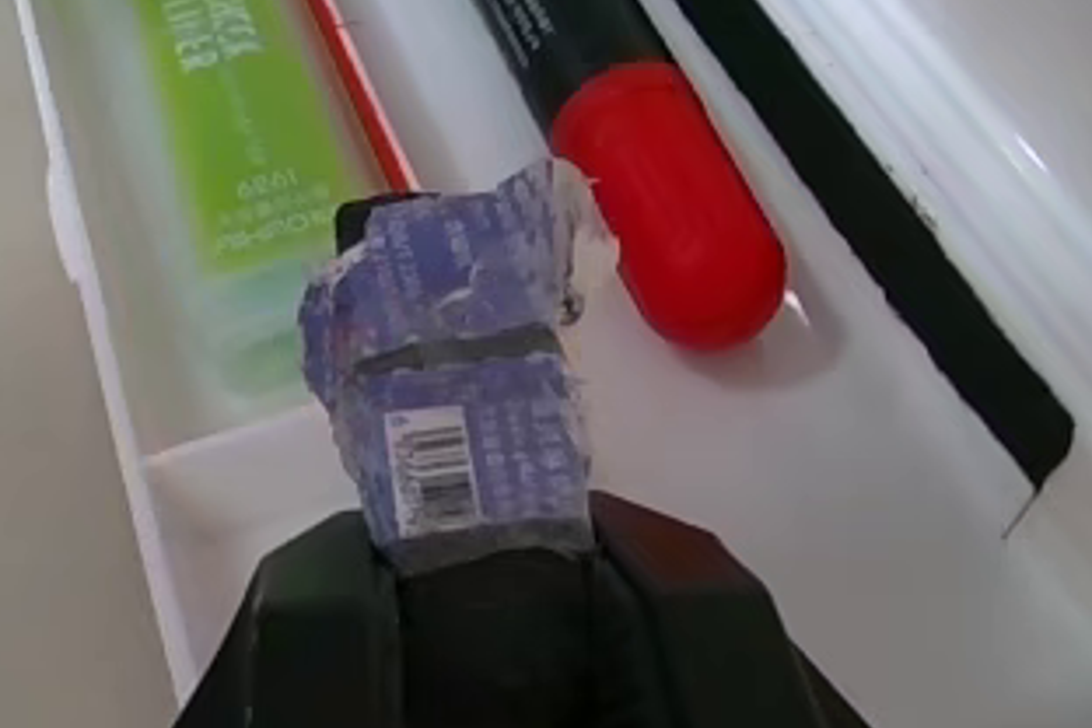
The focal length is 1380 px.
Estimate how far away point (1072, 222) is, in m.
0.126
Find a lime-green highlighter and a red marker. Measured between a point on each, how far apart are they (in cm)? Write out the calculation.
Lime-green highlighter: pixel (232, 120), depth: about 15.9 cm
Red marker: pixel (614, 103), depth: about 15.1 cm
Gap across the image: about 4.3 cm
Depth gap = 15.9 - 15.1 = 0.8 cm
Straight-line distance = sqrt(gap across the image^2 + depth gap^2) = sqrt(4.3^2 + 0.8^2) = 4.4 cm
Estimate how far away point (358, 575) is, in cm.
8.2
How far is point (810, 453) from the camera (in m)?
0.150
